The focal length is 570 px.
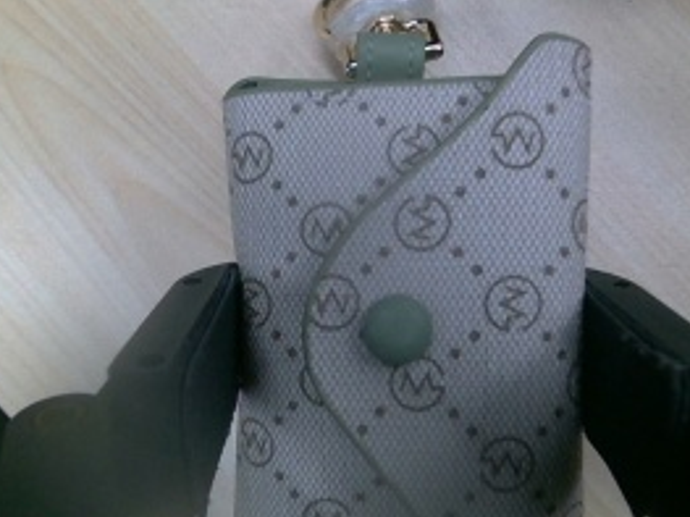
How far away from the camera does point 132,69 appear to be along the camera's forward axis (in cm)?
14.6

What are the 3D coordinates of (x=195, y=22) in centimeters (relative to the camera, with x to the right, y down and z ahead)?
(-3.7, -5.9, 14.3)

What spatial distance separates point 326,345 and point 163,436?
0.086 ft

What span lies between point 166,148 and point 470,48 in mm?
80

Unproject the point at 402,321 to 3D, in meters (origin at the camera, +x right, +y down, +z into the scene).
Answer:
(0.008, 0.009, 0.081)

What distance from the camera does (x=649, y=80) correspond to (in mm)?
132

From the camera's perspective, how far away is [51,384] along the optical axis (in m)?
0.159

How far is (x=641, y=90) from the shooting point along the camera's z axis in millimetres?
132

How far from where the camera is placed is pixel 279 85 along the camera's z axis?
3.42 inches

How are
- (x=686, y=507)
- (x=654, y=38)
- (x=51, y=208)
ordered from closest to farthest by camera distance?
(x=686, y=507) → (x=654, y=38) → (x=51, y=208)

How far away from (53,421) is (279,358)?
0.108 ft

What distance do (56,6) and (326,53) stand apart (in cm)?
7.1

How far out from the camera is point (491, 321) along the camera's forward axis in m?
0.081

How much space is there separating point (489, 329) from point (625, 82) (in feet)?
0.278

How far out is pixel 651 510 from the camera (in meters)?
0.072

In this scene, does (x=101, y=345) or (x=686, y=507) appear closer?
(x=686, y=507)

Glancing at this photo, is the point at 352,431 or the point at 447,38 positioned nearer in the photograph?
the point at 352,431

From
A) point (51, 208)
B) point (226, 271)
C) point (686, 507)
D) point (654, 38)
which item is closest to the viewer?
point (686, 507)

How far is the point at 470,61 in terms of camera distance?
0.136m

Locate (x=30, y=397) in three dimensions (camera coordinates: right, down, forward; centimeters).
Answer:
(-8.9, 3.9, 16.0)

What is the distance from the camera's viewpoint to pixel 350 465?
0.086 m

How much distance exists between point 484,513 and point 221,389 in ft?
0.142

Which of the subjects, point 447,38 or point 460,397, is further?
point 447,38
